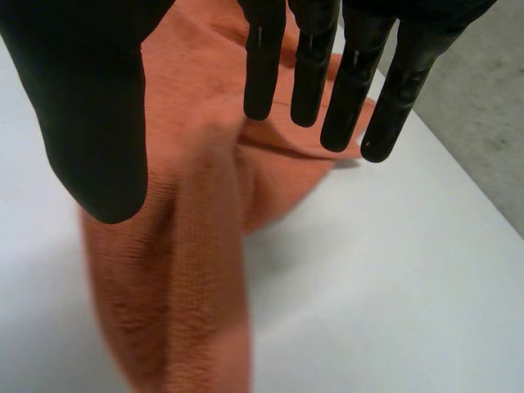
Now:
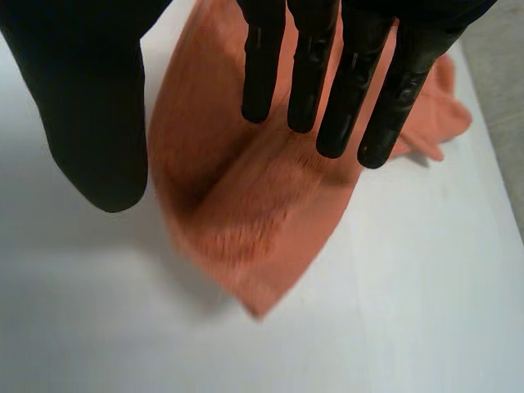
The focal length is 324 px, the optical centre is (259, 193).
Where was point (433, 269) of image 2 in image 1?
[385, 246]
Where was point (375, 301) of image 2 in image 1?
[333, 303]
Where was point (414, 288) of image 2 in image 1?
[371, 272]
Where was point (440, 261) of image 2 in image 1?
[389, 235]
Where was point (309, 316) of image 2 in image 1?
[268, 347]
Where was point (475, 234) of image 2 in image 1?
[418, 194]
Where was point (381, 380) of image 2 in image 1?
[365, 373]
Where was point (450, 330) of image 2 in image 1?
[422, 293]
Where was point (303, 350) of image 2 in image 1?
[272, 382]
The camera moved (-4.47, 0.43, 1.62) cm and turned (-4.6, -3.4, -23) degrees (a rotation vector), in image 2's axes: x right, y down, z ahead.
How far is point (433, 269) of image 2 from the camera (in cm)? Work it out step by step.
Same point in image 1: (385, 246)
Lens distortion: small
Corrected for the turn = (385, 246) rotated by (4.6, 3.4, 23) degrees = (379, 270)
Shift in x = 379 - 433 = -54 px
Pixels from centre = 379 - 259 = 120 px
Depth = (focal length · move right - pixels from centre · move ahead) / shift = (324 · (-4.47) - 120 · 1.62) / (-54) = (-1448.28 - 194.4) / (-54) = -1642.68 / (-54) = 30.4 cm
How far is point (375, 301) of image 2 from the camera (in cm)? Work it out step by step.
Same point in image 1: (333, 303)
Lens distortion: small
Corrected for the turn = (333, 303) rotated by (4.6, 3.4, 23) degrees = (307, 300)
Shift in x = 307 - 375 = -68 px
Pixels from centre = 307 - 259 = 48 px
Depth = (focal length · move right - pixels from centre · move ahead) / shift = (324 · (-4.47) - 48 · 1.62) / (-68) = (-1448.28 - 77.76) / (-68) = -1526.04 / (-68) = 22.4 cm
